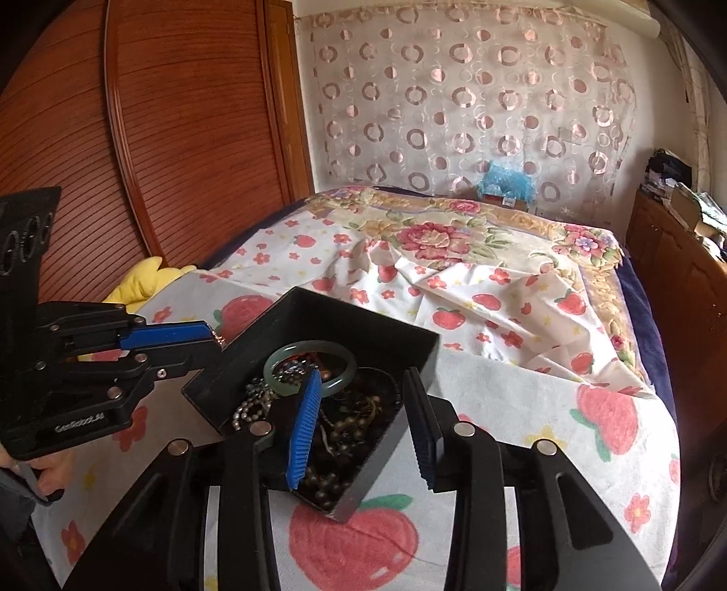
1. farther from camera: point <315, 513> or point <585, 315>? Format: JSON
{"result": "point <585, 315>"}
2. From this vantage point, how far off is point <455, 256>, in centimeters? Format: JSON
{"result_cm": 86.3}
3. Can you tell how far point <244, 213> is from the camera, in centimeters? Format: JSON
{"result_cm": 103.9}
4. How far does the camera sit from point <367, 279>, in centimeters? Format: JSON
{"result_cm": 73.7}
